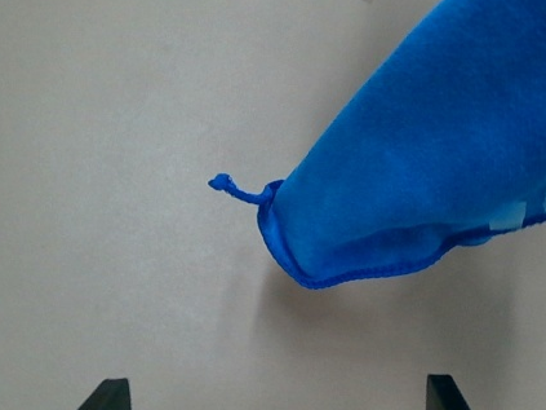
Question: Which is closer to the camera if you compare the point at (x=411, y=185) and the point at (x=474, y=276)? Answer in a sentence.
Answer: That would be the point at (x=411, y=185).

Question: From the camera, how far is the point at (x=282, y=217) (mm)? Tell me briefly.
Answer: Roughly 256 mm from the viewpoint.

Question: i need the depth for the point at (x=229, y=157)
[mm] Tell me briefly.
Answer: Estimated at 410 mm.

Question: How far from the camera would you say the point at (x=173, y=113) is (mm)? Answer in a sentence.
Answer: It's about 415 mm away.

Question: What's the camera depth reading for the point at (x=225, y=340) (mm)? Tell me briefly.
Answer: Depth: 365 mm.

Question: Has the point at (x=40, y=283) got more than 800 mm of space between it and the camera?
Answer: No.

